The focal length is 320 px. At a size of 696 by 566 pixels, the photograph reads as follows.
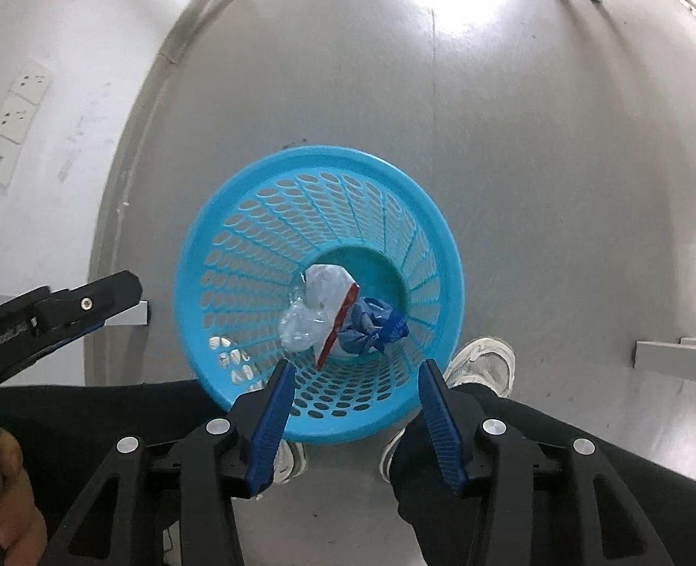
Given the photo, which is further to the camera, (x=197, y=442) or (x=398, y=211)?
(x=398, y=211)

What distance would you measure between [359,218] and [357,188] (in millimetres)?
88

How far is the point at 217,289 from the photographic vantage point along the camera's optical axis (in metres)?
0.336

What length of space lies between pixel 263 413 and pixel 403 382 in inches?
8.38

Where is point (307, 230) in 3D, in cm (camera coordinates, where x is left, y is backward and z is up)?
(5.7, -43.4, 7.3)

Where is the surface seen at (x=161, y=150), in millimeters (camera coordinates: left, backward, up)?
(457, -632, 327)

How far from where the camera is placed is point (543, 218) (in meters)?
0.463

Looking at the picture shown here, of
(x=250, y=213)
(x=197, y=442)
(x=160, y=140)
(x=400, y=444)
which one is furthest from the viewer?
(x=160, y=140)

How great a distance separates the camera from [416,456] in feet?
1.052

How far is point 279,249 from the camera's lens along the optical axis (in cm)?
43.5

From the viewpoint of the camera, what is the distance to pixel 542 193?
1.529 ft

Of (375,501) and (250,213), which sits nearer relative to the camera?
(250,213)

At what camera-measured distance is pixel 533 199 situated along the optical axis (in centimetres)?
46.8

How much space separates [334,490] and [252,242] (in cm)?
44.7

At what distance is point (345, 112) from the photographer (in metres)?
0.548

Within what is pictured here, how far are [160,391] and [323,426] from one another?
202 mm

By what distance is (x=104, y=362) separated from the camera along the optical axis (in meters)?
0.606

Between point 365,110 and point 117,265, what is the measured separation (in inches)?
26.07

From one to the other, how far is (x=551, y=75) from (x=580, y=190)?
28.8 centimetres

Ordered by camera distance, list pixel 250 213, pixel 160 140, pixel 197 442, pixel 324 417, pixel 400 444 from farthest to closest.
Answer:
pixel 160 140 > pixel 400 444 > pixel 250 213 > pixel 324 417 > pixel 197 442

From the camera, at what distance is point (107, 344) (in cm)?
61.1

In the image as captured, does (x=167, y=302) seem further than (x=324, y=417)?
Yes

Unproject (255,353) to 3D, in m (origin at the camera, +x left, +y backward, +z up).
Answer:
(0.113, -0.370, -0.086)
